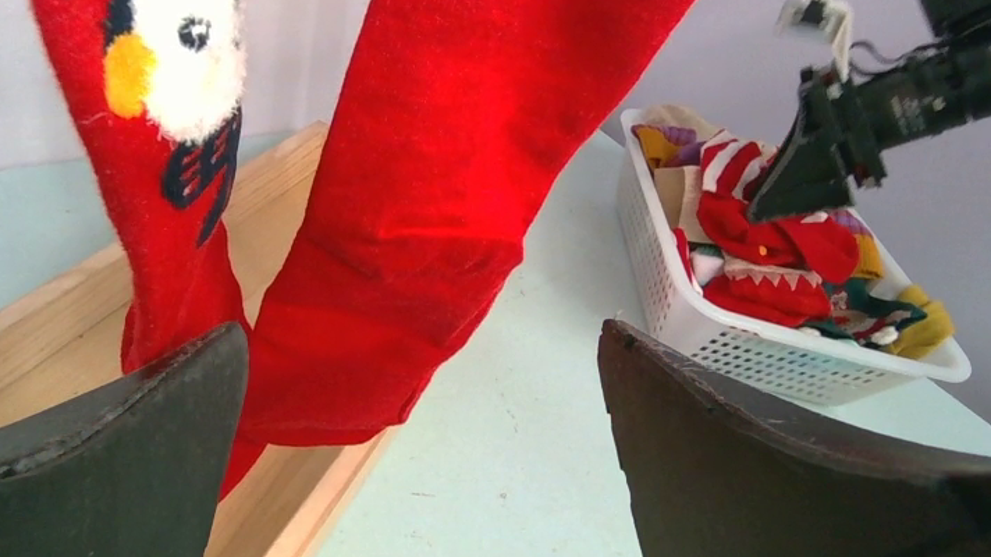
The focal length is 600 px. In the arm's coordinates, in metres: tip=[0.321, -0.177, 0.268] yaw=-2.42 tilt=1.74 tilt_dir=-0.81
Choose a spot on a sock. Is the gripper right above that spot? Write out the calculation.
Sock: at (522, 17)
Spot straight below the gripper: below the image
Offset right in the image: about 0.005 m
Offset up in the image: about 0.030 m
Image right, in the arm's axes = (cos(yaw), sin(yaw)) = (cos(-2.42), sin(-2.42)) = (-0.751, -0.661)
Image up, in the arm's axes = (-sin(yaw), cos(yaw)) = (0.661, -0.751)
Move = offset right * image right + offset up * image up = 0.005 * (-0.751, -0.661) + 0.030 * (0.661, -0.751) = (0.016, -0.026) m
Goal = tip + move = (0.321, -0.177) + (0.016, -0.026) = (0.337, -0.203) m
Length of the move = sqrt(0.016^2 + (-0.026)^2) = 0.031 m
Lined up (within 0.02 m)? 0.031 >= 0.02, so no
